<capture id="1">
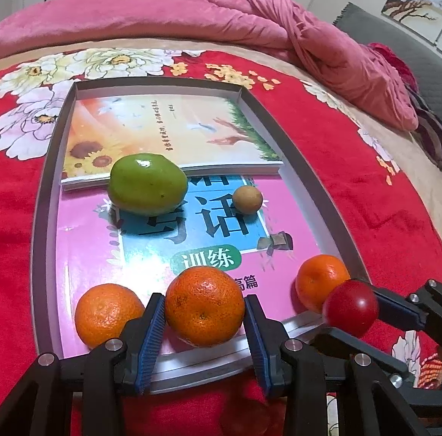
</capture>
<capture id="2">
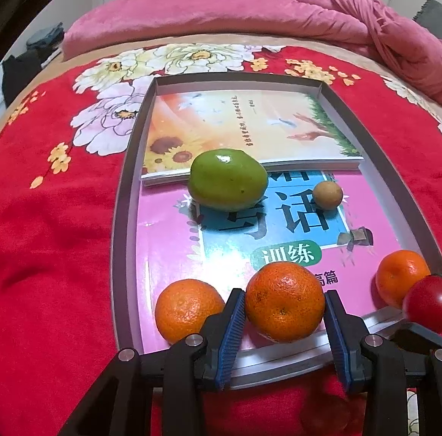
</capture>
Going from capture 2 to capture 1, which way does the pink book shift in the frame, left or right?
left

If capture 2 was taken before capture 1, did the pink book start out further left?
no

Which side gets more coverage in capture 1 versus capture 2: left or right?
right

